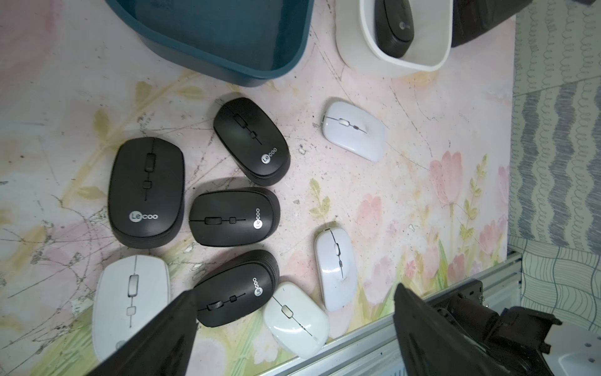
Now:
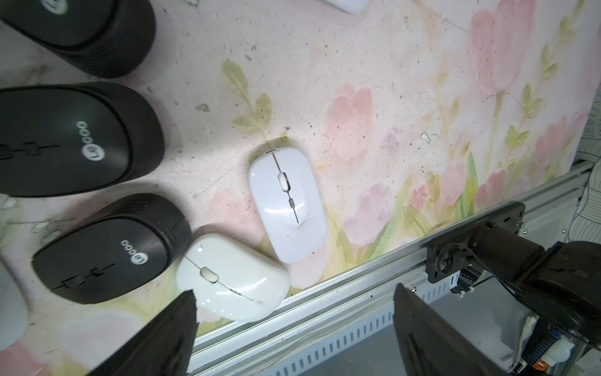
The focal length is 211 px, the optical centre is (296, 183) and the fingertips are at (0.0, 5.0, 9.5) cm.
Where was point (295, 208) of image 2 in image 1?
[342, 267]
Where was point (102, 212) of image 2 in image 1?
[238, 259]
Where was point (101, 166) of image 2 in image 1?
[257, 231]
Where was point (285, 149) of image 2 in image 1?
[337, 228]
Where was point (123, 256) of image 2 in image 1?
[251, 289]
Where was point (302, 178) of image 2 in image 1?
[346, 247]
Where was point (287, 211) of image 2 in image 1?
[337, 269]
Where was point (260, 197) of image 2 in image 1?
[322, 258]
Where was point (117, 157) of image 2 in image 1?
[266, 227]
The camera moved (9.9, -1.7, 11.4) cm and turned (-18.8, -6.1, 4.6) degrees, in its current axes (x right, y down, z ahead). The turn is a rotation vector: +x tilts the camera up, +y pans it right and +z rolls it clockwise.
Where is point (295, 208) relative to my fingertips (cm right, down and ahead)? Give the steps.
Match in image 1: (342, 267)
Lens distortion: small
With the camera's turn undone = (342, 267) rotated by (18.8, 6.1, -4.6) degrees = (366, 190)
Disparity in x = 366 − 295 = 71 px
Pixels from centre = 366 − 296 = 70 px
Depth = (focal length × move right − pixels from centre × move ahead) / disparity = (211 × 9.9 − 70 × 11.4) / 71 = (2088.9 − 798) / 71 = 1290.9 / 71 = 18.2 cm
Right of the camera = (x − centre x) × depth / focal length = (295 − 296) × 18.2 / 211 = -0.1 cm
Down from the camera = (y − centre y) × depth / focal length = (208 − 183) × 18.2 / 211 = 2.2 cm
Offset = (right, down, depth) − fingertips = (-0.1, 2.2, 18.2) − (0.0, 5.0, 9.5) = (-0.1, -2.8, 8.7) cm
Between the fingers? no
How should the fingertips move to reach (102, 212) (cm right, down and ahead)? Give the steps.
Match in image 1: (238, 259)
Lens distortion: small
With the camera's turn undone = (238, 259) rotated by (18.8, 6.1, -4.6) degrees = (268, 189)
Disparity in x = 268 − 102 = 166 px
Pixels from centre = 268 − 296 = -28 px
Depth = (focal length × move right − pixels from centre × move ahead) / disparity = (211 × 9.9 − (-28) × 11.4) / 166 = (2088.9 − (-319.2)) / 166 = 2408.1 / 166 = 14.5 cm
Right of the camera = (x − centre x) × depth / focal length = (102 − 296) × 14.5 / 211 = -13.3 cm
Down from the camera = (y − centre y) × depth / focal length = (212 − 183) × 14.5 / 211 = 2.0 cm
Offset = (right, down, depth) − fingertips = (-13.3, 2.0, 14.5) − (0.0, 5.0, 9.5) = (-13.3, -3.0, 5.0) cm
Between the fingers? no
